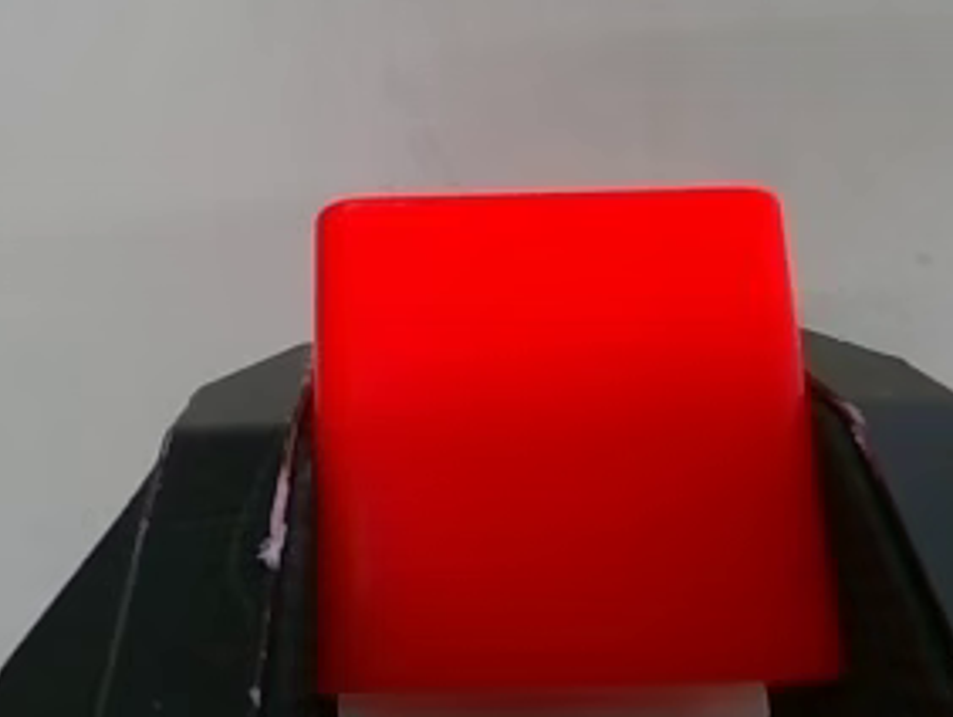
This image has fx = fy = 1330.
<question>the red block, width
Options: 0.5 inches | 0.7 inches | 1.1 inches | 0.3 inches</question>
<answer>1.1 inches</answer>
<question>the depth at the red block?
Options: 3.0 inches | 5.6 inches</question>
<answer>3.0 inches</answer>
